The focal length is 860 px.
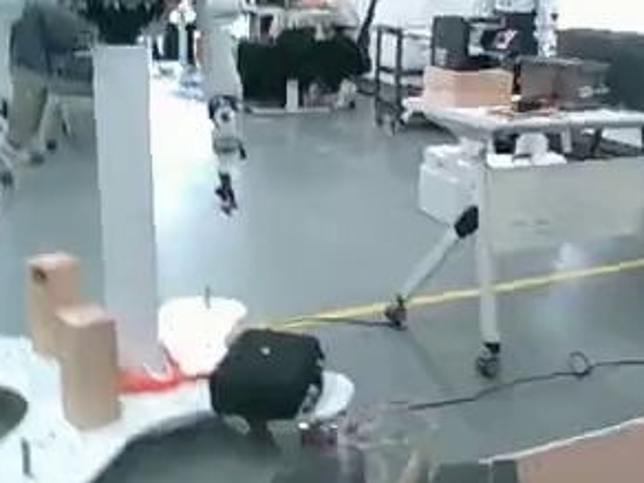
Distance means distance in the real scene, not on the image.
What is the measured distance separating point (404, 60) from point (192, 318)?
467.0 cm

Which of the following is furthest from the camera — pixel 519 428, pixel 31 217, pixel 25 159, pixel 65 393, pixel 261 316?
pixel 25 159

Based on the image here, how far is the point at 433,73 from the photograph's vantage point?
8.265 feet

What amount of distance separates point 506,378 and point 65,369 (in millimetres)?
1185

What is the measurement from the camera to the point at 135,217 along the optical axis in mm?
2074

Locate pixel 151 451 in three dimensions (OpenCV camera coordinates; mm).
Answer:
(-391, 490, 2077)

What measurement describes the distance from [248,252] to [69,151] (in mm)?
2221

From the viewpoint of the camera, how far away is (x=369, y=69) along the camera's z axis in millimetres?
6756

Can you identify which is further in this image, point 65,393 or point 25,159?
point 25,159

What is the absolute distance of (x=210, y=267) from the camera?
10.886 ft

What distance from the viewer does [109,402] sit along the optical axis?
1928 millimetres

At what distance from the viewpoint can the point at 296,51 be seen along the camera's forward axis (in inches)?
257.31

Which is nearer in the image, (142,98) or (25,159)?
(142,98)

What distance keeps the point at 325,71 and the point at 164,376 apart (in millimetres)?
4813

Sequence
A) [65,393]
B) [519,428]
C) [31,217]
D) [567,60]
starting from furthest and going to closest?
[31,217] > [567,60] > [519,428] > [65,393]

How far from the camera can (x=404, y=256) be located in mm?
3478

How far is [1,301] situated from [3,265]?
0.37m

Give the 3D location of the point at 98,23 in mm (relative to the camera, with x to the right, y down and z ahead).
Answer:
(-468, -465, 1895)

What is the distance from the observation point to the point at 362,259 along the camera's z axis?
3443 mm

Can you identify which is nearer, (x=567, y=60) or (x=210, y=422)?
(x=210, y=422)

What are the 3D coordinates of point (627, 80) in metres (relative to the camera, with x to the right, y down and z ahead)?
(0.941, -0.499, 2.527)

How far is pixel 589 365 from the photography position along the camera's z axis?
2482 millimetres

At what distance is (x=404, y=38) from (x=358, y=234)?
3052mm
